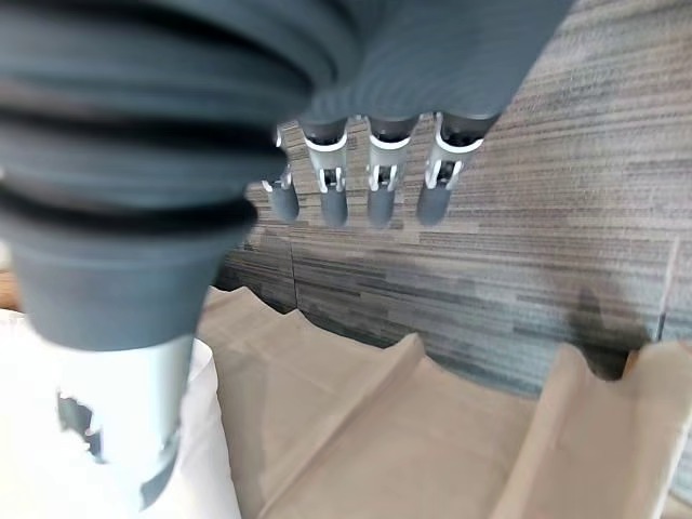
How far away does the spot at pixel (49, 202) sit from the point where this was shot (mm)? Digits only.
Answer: 56
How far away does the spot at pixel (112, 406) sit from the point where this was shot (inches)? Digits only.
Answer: 3.1
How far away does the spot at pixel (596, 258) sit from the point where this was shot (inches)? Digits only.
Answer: 21.2
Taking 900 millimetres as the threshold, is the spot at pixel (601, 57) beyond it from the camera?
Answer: nope
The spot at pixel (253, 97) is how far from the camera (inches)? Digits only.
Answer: 2.3
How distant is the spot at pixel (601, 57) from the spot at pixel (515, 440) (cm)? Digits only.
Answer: 53.0
